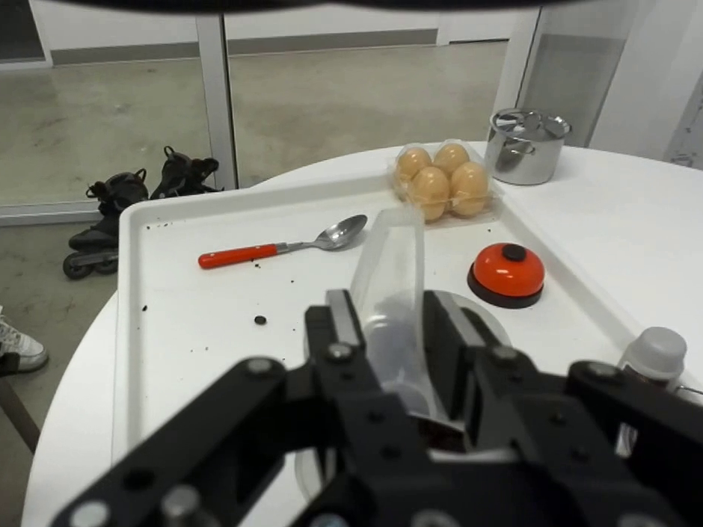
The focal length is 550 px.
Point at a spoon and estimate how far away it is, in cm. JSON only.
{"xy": [336, 236], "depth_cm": 60.5}
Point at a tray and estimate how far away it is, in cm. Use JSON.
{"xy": [186, 333], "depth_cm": 52.8}
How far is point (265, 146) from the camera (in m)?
2.264
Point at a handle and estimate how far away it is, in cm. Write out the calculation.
Position in the image: (220, 259)
Opposite edges: (198, 262), (277, 247)
Size in pixels = sqrt((277 - 198)^2 + (262 - 247)^2) = 80 px
Physical size: about 8.7 cm
Depth = focal length * physical size / size in pixels = 550 * 8.7 / 80 = 59.8 cm
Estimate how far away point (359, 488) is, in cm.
8.4
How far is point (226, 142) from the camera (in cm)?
180.8
